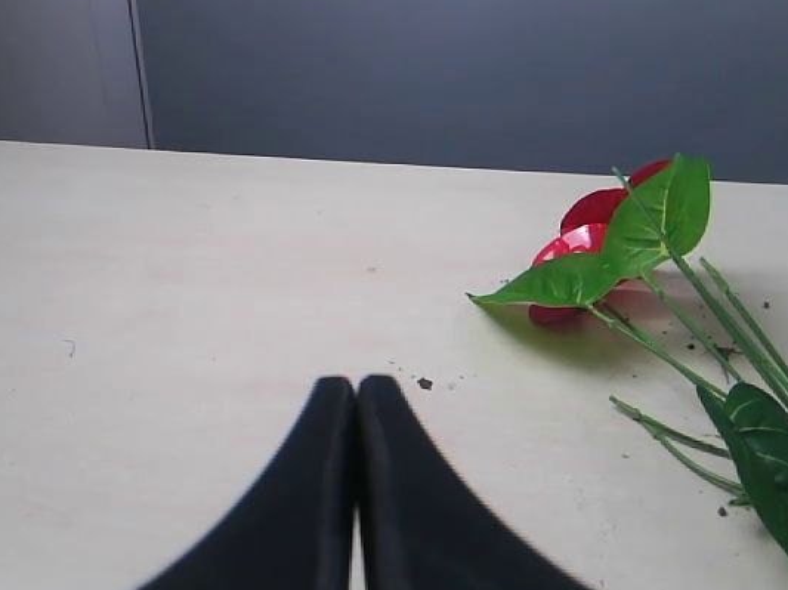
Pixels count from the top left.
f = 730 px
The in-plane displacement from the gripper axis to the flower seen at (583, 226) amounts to 156 mm right and 92 mm down.
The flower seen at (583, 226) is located 401 mm from the end effector's fingertips.
